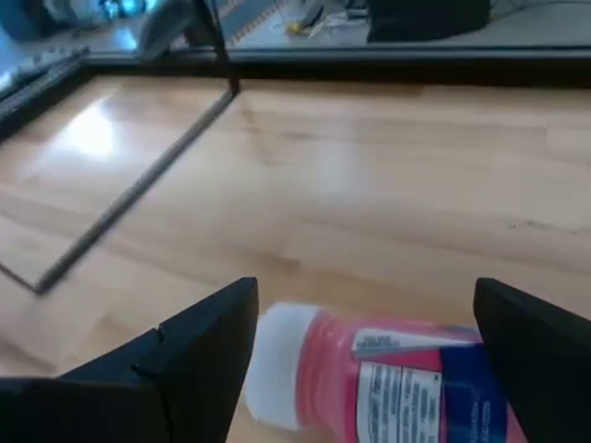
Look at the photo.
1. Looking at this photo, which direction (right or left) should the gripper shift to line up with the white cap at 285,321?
left
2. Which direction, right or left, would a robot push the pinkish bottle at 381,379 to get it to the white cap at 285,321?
left
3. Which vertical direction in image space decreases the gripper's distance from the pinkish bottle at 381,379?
down
